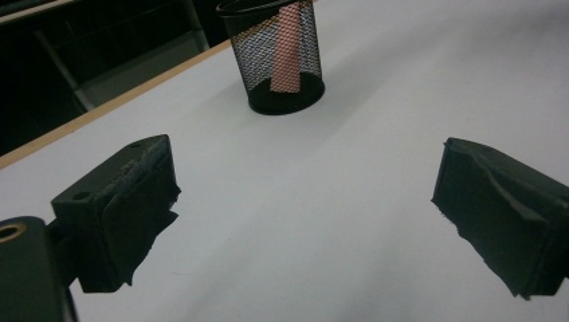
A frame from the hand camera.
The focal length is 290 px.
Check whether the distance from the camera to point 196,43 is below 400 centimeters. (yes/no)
Yes.

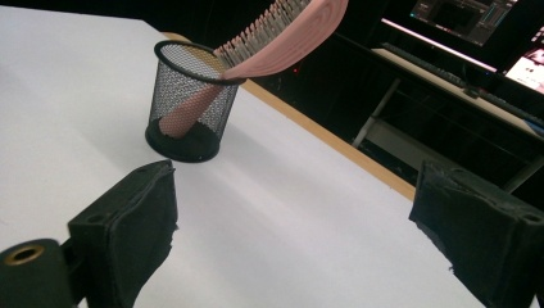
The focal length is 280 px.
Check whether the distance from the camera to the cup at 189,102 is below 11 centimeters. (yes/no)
No.

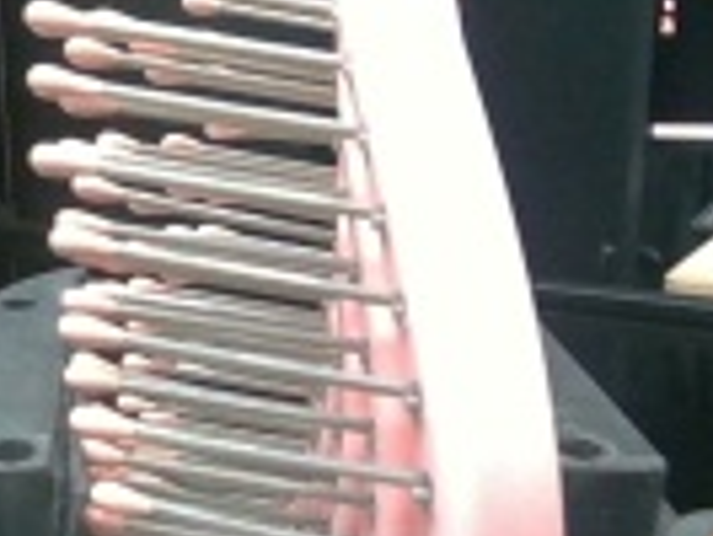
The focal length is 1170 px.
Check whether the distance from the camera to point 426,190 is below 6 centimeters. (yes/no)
No.

